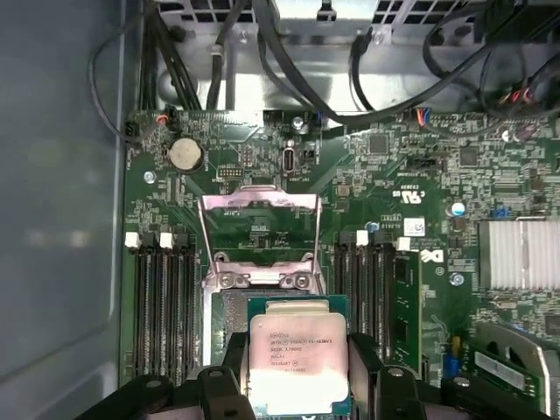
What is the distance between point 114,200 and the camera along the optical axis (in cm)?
21.5

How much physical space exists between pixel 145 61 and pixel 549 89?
0.27 meters

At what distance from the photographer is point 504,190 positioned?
221mm

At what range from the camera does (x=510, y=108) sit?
0.22 m

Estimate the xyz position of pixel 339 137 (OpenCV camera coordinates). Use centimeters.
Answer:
(3.9, -4.9, 22.4)

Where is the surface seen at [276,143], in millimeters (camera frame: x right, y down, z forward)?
(-1, -46, 224)

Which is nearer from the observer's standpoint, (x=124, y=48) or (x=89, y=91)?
(x=89, y=91)

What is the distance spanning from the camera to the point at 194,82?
243 mm

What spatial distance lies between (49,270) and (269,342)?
0.343 feet

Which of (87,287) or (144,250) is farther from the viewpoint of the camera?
(144,250)

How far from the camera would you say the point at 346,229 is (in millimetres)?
219

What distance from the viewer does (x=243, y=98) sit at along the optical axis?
0.24 metres

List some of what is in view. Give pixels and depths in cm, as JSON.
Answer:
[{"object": "finned heat sink", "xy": [521, 254], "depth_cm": 20.8}, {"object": "cpu cover", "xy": [260, 198], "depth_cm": 21.9}]

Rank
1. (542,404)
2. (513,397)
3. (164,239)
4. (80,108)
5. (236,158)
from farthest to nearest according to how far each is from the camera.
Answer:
(236,158)
(164,239)
(80,108)
(542,404)
(513,397)

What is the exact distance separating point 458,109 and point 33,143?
0.811ft

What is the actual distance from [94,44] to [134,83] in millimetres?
47

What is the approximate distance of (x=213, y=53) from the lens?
24.0 cm

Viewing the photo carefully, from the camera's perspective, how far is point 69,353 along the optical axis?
0.17m
